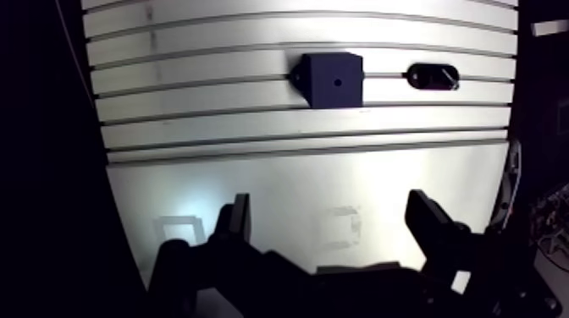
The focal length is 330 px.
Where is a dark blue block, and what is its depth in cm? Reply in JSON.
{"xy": [332, 79], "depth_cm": 43.3}
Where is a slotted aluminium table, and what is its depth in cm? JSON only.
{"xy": [296, 169], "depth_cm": 55.1}
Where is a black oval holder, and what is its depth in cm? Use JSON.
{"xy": [434, 75], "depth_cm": 47.9}
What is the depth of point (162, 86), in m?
0.497
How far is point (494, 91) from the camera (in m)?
0.516
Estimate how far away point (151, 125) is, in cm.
51.8
